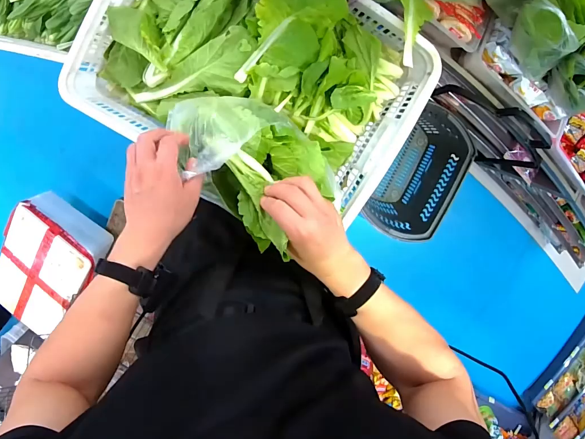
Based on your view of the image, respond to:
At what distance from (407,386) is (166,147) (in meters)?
0.464

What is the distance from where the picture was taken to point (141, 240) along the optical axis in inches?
15.68

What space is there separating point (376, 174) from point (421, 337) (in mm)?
299

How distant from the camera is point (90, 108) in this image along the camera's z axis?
53.5cm

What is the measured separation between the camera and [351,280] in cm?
46.9

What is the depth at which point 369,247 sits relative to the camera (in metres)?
1.227

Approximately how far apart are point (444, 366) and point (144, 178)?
0.467 m

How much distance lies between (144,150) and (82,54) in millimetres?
312

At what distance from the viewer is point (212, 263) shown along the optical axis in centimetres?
56.6

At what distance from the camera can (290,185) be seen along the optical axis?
444mm

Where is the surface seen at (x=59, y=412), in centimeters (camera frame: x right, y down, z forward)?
(-21.4, 19.4, 24.5)

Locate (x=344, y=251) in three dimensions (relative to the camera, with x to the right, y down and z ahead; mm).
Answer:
(72, 42, 472)

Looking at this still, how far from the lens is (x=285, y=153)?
49.4 cm

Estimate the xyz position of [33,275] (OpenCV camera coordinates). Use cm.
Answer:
(-106.4, 24.4, 115.0)

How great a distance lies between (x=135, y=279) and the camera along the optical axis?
0.393 m

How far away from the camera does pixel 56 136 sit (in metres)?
1.445

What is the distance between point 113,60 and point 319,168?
470 mm
